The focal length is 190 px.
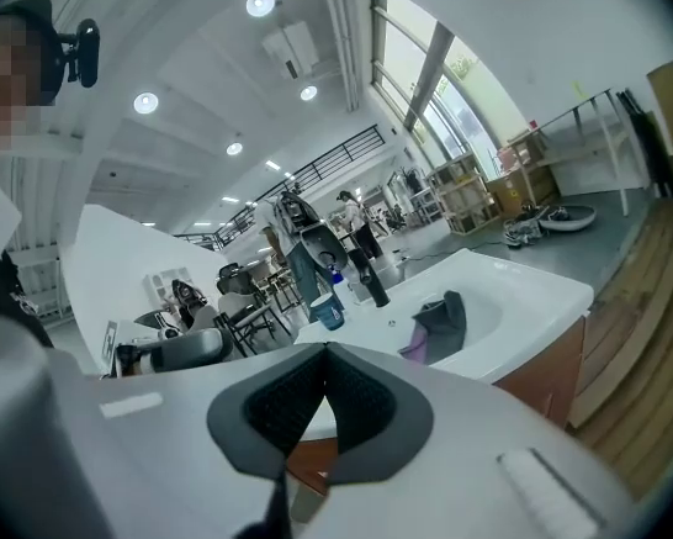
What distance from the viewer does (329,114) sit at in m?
5.58

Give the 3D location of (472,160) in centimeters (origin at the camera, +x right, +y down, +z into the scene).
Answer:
(166.8, -126.8, 174.4)

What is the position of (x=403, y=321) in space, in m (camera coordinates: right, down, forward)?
(0.174, 0.136, 0.467)

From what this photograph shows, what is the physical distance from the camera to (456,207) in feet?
6.57

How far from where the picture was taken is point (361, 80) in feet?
12.85

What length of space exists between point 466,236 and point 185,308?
434.0 cm

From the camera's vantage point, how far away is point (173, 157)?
4.24 m

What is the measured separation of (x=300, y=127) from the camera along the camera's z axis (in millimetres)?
5691

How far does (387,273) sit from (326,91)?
244.50 inches

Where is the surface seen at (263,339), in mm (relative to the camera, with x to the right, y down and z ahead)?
(-1003, 987, 2414)

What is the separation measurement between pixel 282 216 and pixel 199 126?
5.86m

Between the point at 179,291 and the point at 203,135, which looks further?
the point at 203,135

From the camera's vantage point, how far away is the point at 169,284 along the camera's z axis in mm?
2972

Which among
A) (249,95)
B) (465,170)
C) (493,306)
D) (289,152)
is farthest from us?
(289,152)

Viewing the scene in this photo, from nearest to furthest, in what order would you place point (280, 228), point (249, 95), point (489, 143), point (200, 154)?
point (280, 228), point (489, 143), point (249, 95), point (200, 154)

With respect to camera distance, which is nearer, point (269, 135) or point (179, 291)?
point (179, 291)

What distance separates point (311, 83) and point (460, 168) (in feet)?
17.78

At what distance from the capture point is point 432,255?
2139 mm

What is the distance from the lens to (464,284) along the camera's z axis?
1.292 feet

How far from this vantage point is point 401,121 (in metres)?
4.21

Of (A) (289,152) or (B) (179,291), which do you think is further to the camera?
(A) (289,152)

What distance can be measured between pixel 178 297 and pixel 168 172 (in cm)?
541.3

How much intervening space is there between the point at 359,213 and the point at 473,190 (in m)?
2.15
